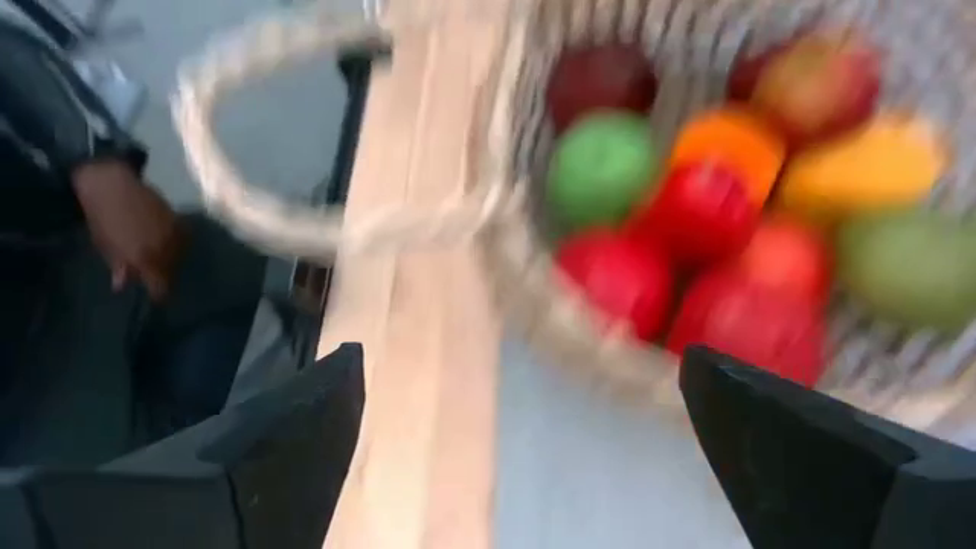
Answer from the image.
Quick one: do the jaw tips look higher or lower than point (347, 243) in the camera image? lower
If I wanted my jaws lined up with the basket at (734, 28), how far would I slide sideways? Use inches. 7.2 inches to the right
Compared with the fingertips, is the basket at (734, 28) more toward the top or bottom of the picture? top
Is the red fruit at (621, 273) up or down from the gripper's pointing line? down
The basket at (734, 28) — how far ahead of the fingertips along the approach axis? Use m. roughly 0.328 meters
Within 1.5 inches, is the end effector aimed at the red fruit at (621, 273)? no
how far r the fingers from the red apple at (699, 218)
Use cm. roughly 17.6 centimeters
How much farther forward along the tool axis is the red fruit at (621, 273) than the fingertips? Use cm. roughly 13.8 centimeters
